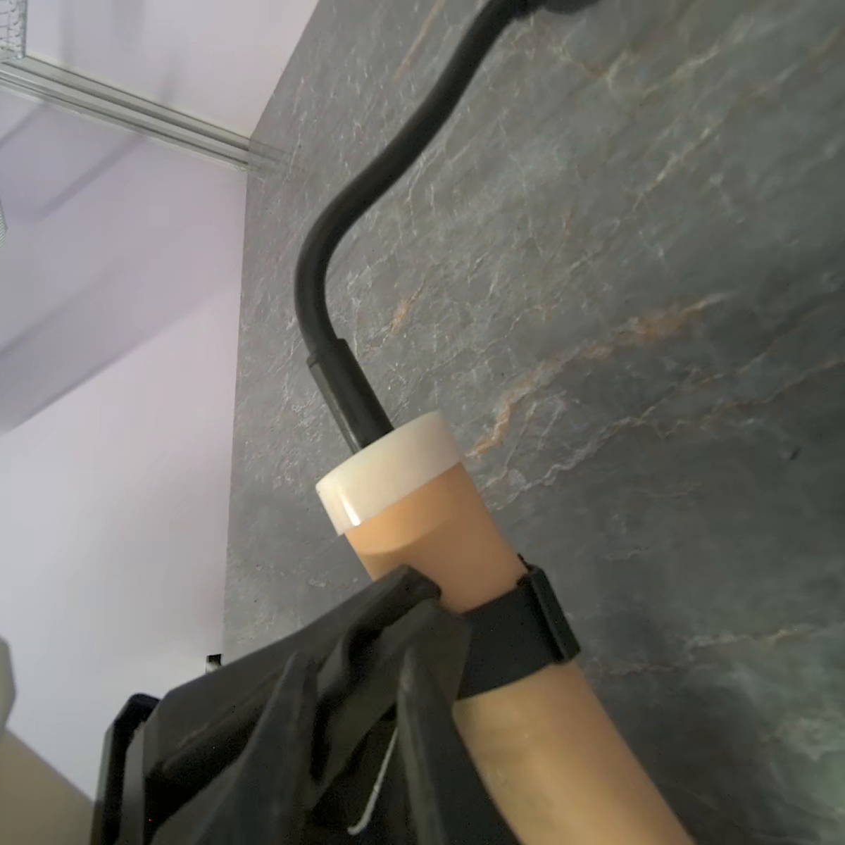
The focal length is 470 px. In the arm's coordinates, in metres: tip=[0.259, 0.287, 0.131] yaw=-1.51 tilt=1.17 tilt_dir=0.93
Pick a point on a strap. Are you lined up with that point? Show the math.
Strap: pixel (520, 629)
Going straight down, the gripper lands at: (376, 676)
Error right in the picture ≈ 0.005 m
Error up in the picture ≈ 0.006 m
Picture right, in the arm's axes = (cos(yaw), sin(yaw)) = (cos(-1.51), sin(-1.51)) = (0.061, -0.998)
Picture up, in the arm's axes = (-sin(yaw), cos(yaw)) = (0.998, 0.061)
Move = error right * picture right + error up * picture up = 0.005 * (0.061, -0.998) + 0.006 * (0.998, 0.061) = (0.006, -0.005) m
Goal = tip + move = (0.259, 0.287) + (0.006, -0.005) = (0.265, 0.282) m
Distance to move = sqrt(0.006^2 + (-0.005)^2) = 0.008 m
Lined up (within 0.02 m)? 0.008 < 0.02, so yes
